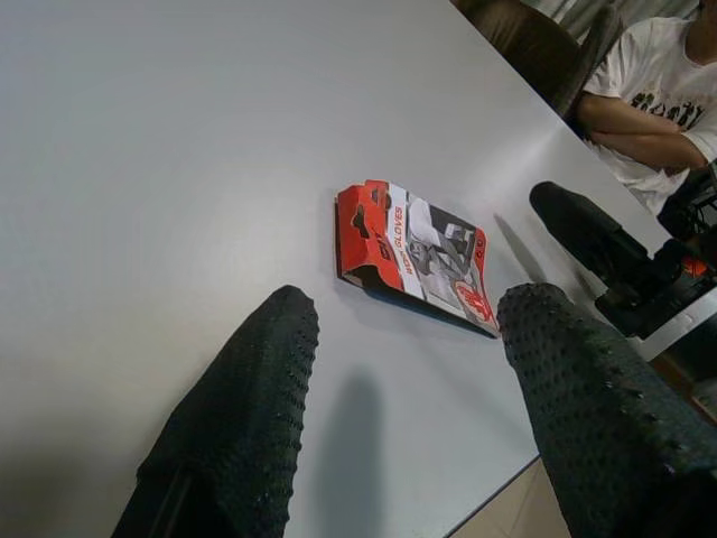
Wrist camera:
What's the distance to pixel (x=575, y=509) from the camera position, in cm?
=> roughly 6.8 cm
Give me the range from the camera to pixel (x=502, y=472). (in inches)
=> roughly 7.1 in
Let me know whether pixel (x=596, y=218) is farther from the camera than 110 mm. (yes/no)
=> yes
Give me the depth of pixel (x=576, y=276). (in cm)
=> roughly 33.0 cm
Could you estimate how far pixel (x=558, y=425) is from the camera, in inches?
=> roughly 2.9 in
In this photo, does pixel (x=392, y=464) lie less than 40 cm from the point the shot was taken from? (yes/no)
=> yes
